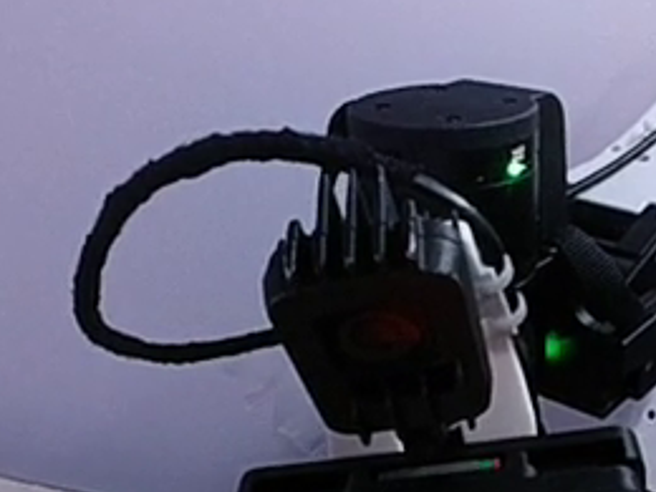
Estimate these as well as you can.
Q1. Is the point at (97, 407) nearer to the point the photo was taken from than the point at (316, 359)? Answer yes or no.
A1. No.

Q2. Depth of the point at (417, 399) from the viewer?
A2. 6.8 inches.

Q3. How far does the camera sit from the point at (165, 200)?
A3. 29.5 inches.

